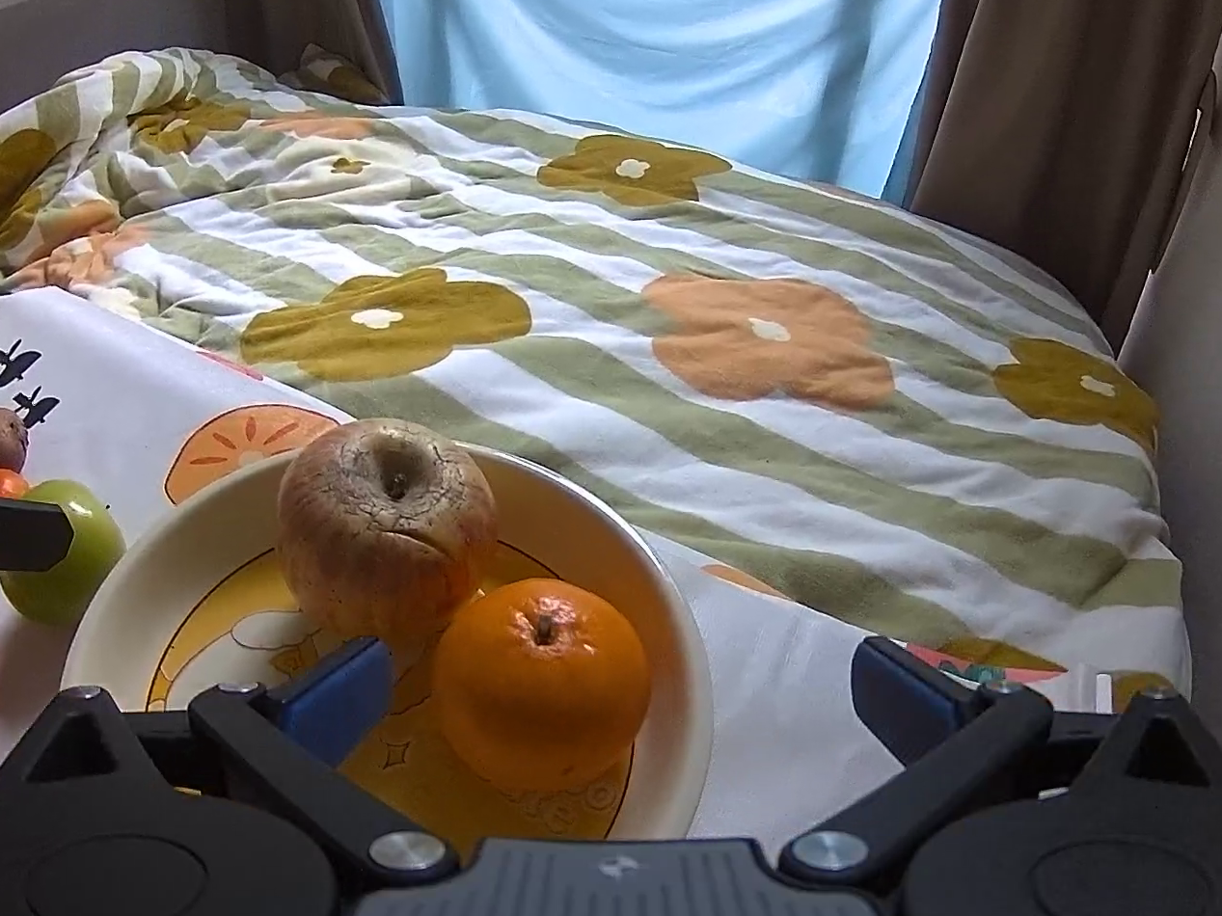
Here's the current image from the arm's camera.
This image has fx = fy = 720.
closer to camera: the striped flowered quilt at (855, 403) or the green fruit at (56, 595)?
the green fruit
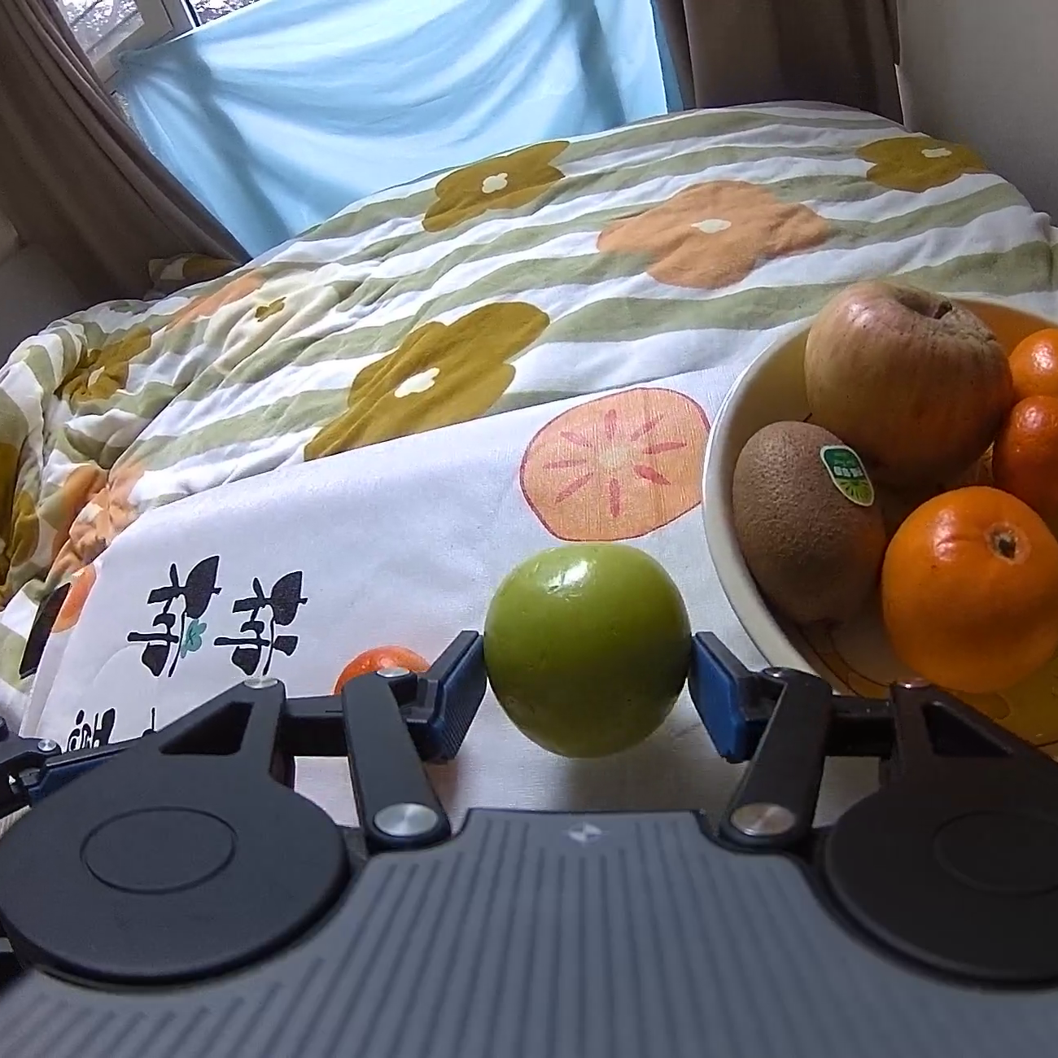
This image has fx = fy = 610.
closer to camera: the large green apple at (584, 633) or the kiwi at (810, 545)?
the large green apple
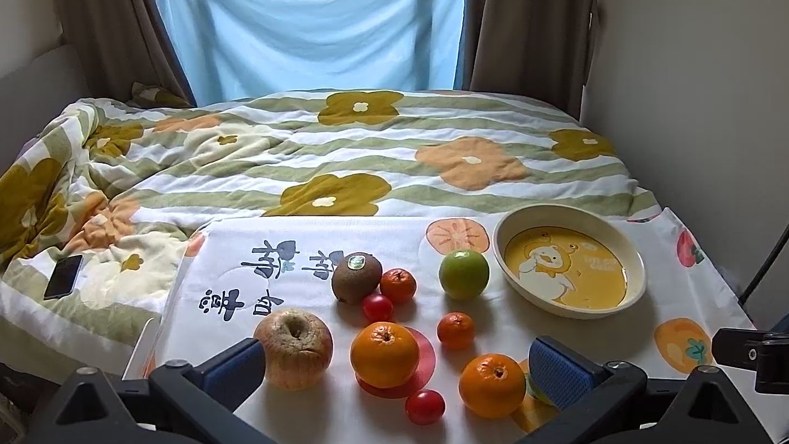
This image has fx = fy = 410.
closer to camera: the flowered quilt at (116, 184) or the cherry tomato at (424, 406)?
the cherry tomato
